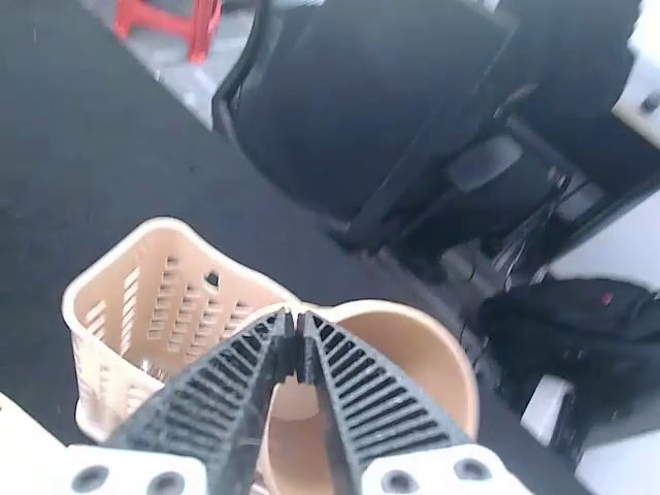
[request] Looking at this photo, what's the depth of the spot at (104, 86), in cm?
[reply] 47.4 cm
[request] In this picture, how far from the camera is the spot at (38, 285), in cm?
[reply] 34.4 cm
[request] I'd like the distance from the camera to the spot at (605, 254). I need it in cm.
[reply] 111.9 cm
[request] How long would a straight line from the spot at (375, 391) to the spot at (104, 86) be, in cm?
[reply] 48.0 cm
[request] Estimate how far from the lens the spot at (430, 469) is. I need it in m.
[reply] 0.076 m
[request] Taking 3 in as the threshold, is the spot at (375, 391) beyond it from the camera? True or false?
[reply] True
